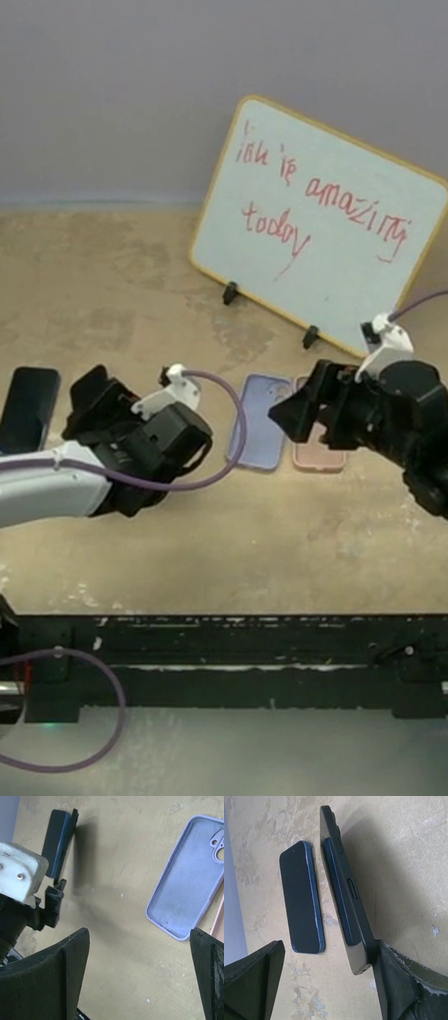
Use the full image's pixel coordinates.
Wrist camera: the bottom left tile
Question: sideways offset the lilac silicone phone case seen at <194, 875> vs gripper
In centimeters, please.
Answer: right by 6.9

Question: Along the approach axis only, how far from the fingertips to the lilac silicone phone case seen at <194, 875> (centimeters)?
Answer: 11.5

